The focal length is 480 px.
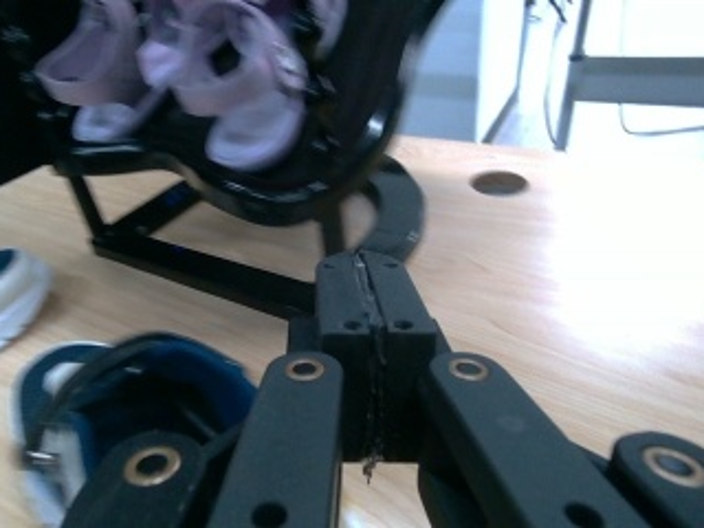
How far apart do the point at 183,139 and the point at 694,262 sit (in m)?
0.348

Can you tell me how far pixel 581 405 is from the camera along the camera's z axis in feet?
0.833

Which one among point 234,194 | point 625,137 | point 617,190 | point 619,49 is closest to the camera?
point 234,194

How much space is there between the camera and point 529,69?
2.134 m

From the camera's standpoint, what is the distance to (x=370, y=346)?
0.245ft

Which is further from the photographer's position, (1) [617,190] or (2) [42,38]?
(1) [617,190]

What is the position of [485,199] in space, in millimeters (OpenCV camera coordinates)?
(115, -57, 427)

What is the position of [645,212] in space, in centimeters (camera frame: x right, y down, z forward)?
(22.8, -4.0, 39.0)

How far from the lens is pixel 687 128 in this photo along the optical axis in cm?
196.1

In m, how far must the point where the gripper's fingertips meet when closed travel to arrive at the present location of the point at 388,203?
0.305

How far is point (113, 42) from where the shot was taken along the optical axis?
297 millimetres

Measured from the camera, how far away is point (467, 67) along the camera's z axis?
64.54 inches

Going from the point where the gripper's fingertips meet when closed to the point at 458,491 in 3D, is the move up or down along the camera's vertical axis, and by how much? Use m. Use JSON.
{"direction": "down", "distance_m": 0.024}

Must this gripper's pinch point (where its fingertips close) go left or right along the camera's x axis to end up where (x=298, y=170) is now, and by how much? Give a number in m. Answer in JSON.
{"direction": "left", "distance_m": 0.030}

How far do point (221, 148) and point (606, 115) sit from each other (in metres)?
1.925

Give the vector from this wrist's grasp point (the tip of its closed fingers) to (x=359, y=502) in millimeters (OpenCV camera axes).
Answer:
(3, 103, 107)

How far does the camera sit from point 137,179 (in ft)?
1.745

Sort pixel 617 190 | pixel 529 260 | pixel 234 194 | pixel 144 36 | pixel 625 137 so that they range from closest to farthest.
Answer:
pixel 234 194, pixel 144 36, pixel 529 260, pixel 617 190, pixel 625 137

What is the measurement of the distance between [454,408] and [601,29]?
1.843 meters

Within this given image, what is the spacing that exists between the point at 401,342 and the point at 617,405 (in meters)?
0.227

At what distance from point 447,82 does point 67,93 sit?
1578 mm

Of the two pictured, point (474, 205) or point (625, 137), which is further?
point (625, 137)

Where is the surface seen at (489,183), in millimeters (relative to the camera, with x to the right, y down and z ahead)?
(125, -74, 448)

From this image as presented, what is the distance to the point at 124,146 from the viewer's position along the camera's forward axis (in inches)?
12.25

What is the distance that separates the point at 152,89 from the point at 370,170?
181 mm

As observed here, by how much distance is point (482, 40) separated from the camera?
159.1cm

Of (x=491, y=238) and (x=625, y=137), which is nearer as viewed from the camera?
(x=491, y=238)
